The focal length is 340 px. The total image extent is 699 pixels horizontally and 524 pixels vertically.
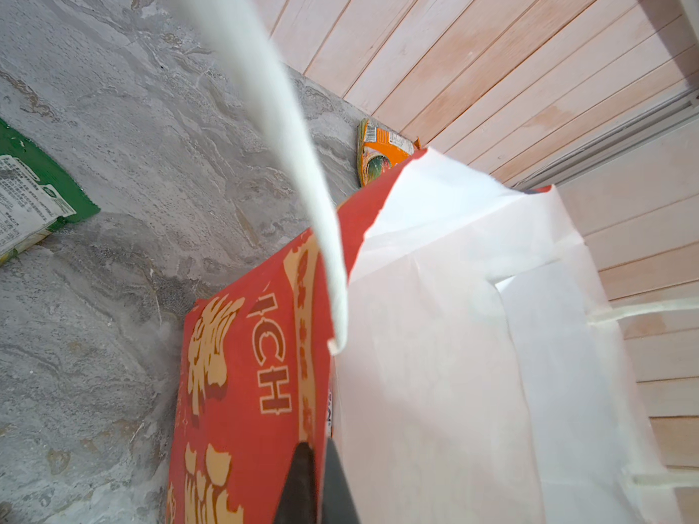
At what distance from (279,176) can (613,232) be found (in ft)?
2.12

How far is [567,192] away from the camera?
2.510ft

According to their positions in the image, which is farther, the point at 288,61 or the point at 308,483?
the point at 288,61

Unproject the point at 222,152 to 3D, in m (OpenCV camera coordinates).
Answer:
(-0.153, -0.121, 0.387)

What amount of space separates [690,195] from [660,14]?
27.6cm

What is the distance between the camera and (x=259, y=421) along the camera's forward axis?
0.357ft

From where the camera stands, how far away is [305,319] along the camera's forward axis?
0.09 m

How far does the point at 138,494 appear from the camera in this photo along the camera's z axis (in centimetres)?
23.7

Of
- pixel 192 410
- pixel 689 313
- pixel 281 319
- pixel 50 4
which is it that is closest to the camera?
pixel 281 319

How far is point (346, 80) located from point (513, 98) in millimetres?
293

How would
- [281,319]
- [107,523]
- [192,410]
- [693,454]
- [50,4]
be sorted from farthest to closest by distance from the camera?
1. [693,454]
2. [50,4]
3. [107,523]
4. [192,410]
5. [281,319]

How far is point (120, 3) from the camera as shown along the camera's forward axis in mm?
364

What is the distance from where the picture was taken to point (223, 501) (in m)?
0.12

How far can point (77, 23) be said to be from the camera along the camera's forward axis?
0.32 meters

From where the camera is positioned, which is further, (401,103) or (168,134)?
(401,103)

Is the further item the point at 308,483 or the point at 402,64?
the point at 402,64

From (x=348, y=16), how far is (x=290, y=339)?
499 mm

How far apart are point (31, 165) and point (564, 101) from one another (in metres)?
0.77

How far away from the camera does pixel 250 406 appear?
0.379ft

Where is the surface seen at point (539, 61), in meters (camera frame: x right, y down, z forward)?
(0.293, -0.293, 0.567)

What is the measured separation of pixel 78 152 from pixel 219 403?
11.32 inches

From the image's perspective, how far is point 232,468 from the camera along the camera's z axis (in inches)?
4.68

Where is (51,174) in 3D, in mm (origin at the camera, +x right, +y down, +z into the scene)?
(-254, -70, 261)
